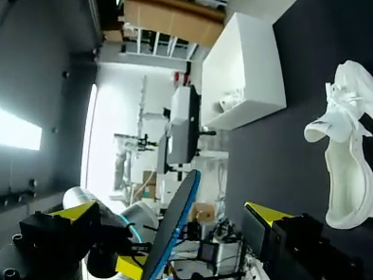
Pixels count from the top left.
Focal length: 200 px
depth at the point at (183,54): 16.1 ft.
which nearer the point at (45,190) or the white box seen at (247,72): The white box seen at (247,72).
direct distance the point at (42,13)–the white box seen at (247,72): 12.7 ft.
camera-to-point at (109,71) distance: 15.5 ft.
depth of the point at (42,13): 7.7 ft.
the point at (82,13) depth (from camera): 10.4 ft.
the point at (196,26) z-depth: 10.2 ft.
